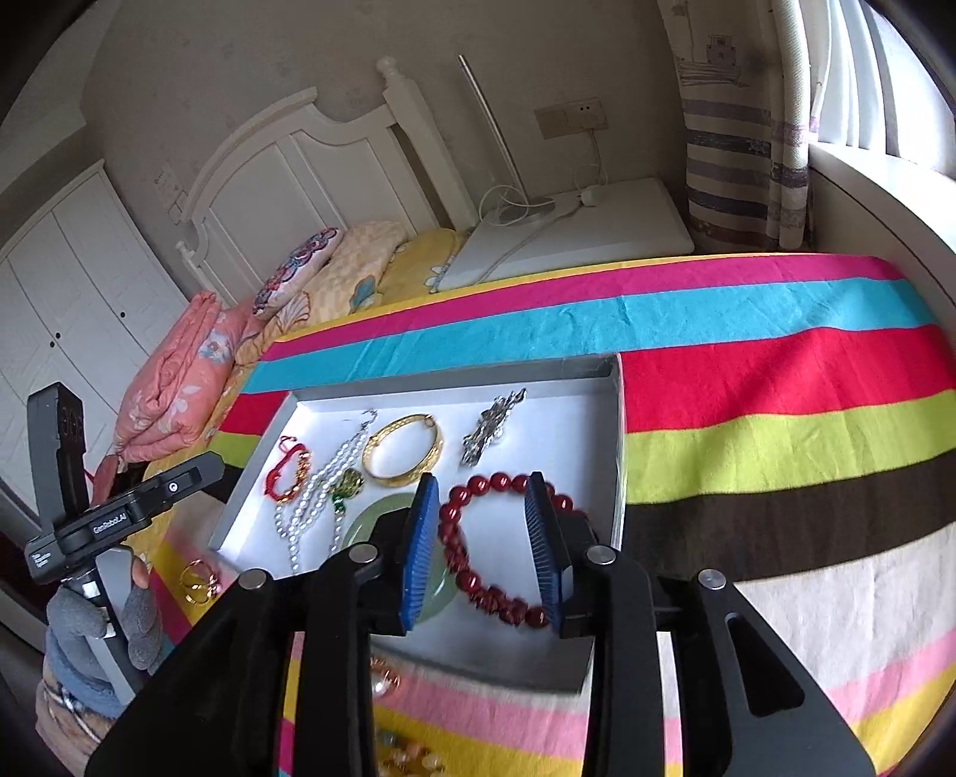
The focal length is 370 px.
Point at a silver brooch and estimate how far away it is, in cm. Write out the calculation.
Location: (493, 419)
Edges: (463, 465), (514, 392)
Span in pixels = √((514 − 463)² + (465 − 392)²) = 89 px
True span ≈ 5.6 cm
Distance from the camera = focal length × true span / span in pixels = 370 × 5.6 / 89 = 23.3 cm
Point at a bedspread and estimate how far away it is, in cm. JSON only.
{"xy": [791, 397], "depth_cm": 15.7}
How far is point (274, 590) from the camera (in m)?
0.06
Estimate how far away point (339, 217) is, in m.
1.09
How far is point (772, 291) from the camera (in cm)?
21.2
